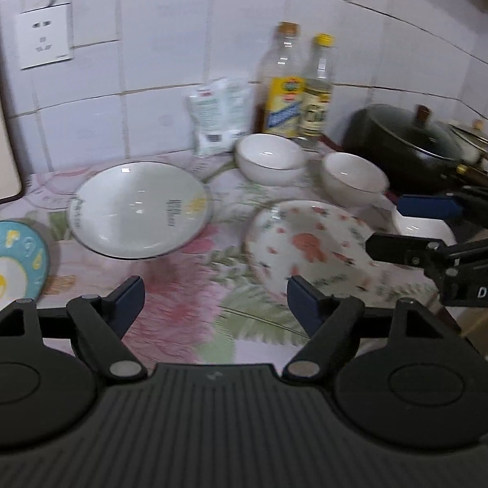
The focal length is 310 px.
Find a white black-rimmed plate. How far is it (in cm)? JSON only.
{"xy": [140, 209], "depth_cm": 43.5}
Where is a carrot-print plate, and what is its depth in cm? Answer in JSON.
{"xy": [311, 248], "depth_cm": 40.4}
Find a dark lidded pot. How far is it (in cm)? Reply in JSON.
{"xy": [409, 142], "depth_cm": 49.6}
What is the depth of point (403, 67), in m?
0.659
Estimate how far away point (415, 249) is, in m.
0.151
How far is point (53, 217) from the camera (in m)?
0.421
